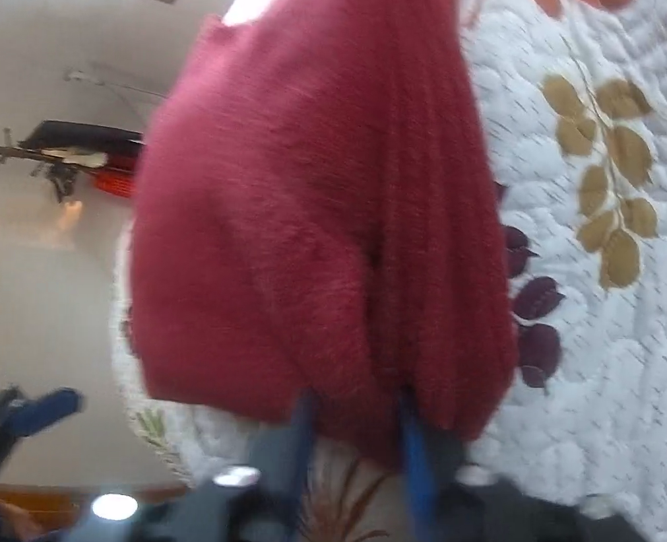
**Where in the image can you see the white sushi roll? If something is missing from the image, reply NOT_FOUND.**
NOT_FOUND

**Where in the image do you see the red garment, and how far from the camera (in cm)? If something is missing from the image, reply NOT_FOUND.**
(315,214), 13 cm

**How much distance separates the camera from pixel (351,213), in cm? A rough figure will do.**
about 13 cm

